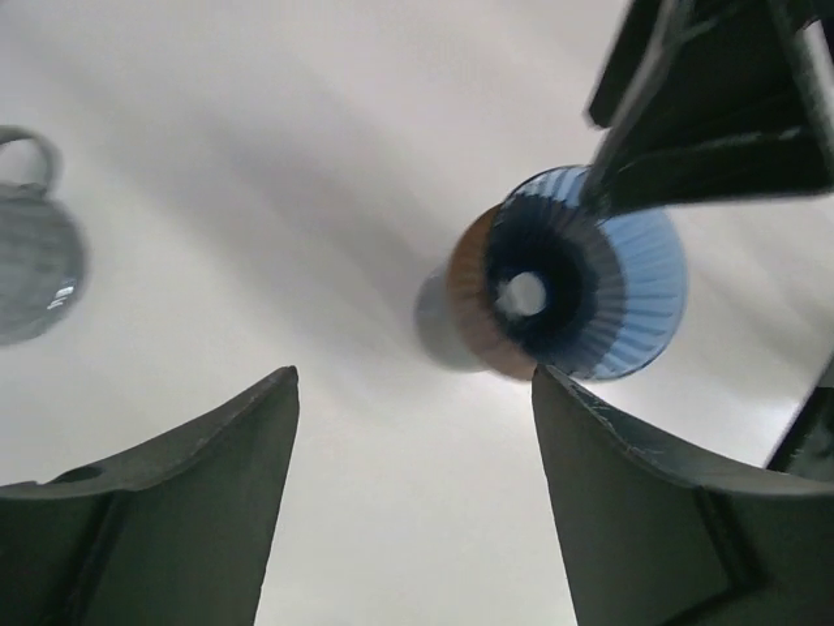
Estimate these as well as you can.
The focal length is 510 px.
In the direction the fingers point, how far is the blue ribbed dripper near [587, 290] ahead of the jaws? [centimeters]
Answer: 10.2 cm.
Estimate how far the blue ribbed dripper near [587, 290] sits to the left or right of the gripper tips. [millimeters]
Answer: 91 mm to the right.
